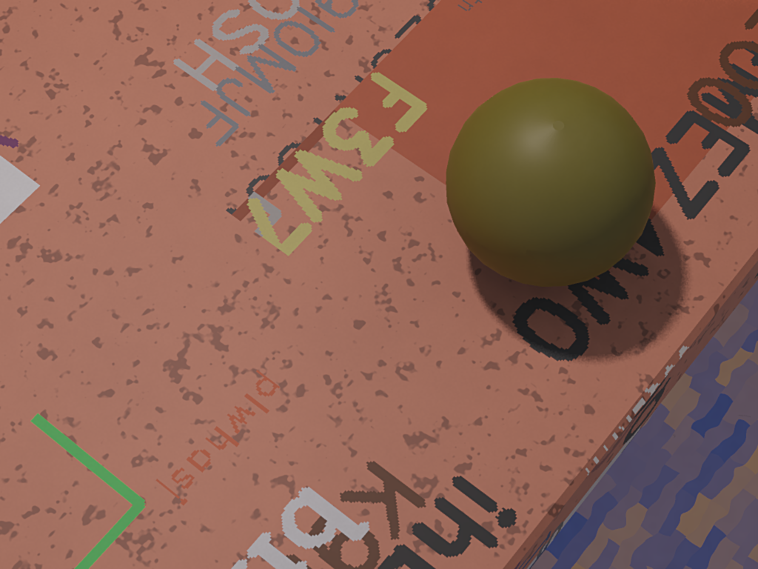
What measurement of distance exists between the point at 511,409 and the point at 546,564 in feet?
2.384

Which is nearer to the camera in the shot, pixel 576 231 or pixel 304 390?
pixel 576 231

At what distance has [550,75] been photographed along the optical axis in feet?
1.560

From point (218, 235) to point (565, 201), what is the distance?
0.357 feet

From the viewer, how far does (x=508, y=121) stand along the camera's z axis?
404mm

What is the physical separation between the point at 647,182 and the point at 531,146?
0.113 ft

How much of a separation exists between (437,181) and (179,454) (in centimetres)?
11.1

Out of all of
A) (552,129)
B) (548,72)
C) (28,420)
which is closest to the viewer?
(552,129)

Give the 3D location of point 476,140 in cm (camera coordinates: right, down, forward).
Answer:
(2.6, -3.8, 40.9)

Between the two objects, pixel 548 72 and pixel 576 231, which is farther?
pixel 548 72

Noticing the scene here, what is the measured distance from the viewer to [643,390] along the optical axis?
427 millimetres

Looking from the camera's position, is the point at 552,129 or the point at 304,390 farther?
the point at 304,390

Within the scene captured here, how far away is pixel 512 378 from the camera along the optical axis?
1.408 feet

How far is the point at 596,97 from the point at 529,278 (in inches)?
2.01

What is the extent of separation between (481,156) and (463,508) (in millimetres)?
93

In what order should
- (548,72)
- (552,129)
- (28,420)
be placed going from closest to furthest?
(552,129) → (28,420) → (548,72)

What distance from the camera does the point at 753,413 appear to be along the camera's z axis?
117.8 centimetres

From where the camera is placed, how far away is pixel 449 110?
47.0cm

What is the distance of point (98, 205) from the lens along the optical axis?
0.457 metres

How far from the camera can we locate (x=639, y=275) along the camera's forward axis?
0.443 metres

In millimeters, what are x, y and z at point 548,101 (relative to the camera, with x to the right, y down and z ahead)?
(44, -47, 404)

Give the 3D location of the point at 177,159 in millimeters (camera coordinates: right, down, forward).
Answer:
(-60, -37, 464)

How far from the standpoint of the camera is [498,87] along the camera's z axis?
0.474 m
